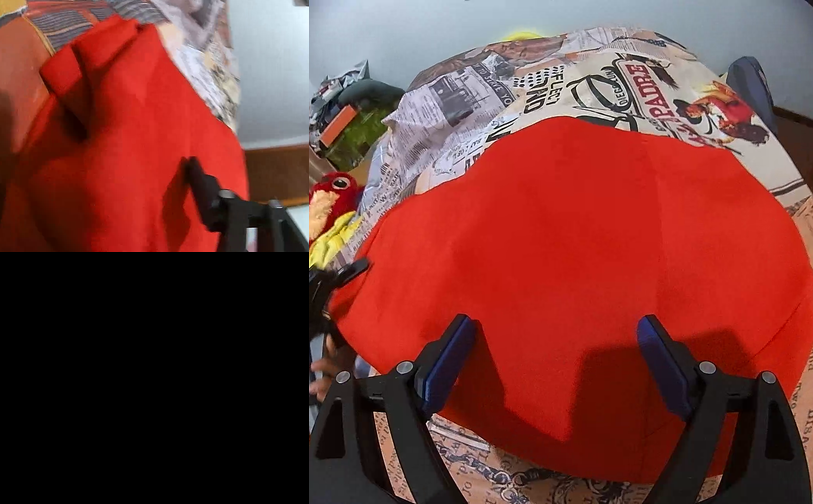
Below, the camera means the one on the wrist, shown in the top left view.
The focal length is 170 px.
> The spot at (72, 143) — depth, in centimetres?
Close to 7.6cm.
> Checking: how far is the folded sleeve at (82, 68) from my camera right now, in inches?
I'd say 3.3in.
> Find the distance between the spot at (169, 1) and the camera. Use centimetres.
Looks like 25.1cm.
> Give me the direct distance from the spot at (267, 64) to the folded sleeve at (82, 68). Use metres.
About 1.536m.
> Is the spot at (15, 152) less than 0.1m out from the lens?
yes
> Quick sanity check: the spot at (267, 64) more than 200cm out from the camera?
no
